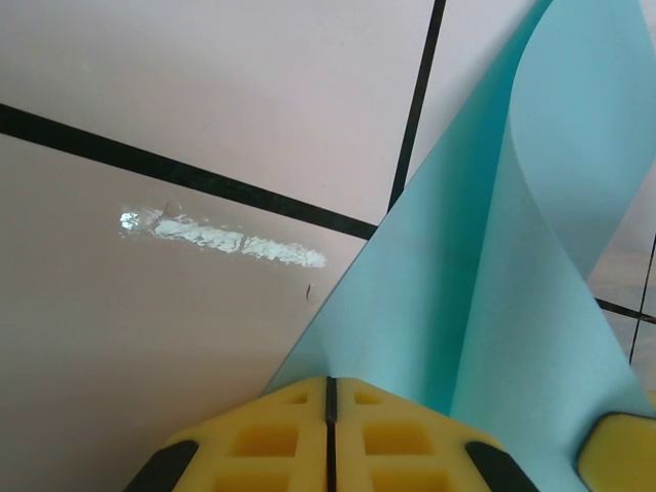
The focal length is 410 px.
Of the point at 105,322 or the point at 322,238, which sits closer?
the point at 105,322

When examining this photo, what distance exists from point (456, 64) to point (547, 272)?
0.199ft

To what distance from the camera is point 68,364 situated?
0.210 ft

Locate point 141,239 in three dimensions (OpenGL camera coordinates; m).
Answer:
(-0.032, 0.001, -0.069)

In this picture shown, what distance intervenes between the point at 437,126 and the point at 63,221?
8.9 centimetres

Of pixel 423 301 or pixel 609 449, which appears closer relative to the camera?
pixel 609 449

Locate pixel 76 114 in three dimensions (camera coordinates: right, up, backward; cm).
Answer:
(-3.8, 2.0, -6.1)

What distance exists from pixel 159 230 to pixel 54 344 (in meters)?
0.02

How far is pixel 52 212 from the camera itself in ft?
0.20

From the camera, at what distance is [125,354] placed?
69 millimetres

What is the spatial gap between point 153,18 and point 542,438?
0.368 feet

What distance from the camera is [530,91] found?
128mm

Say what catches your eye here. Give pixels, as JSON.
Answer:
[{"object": "sheet", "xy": [492, 257]}]

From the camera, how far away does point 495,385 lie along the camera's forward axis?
0.311 feet

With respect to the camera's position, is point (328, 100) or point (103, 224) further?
point (328, 100)

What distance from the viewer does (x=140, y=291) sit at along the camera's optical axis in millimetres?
69

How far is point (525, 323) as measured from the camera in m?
0.09

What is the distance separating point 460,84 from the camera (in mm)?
112
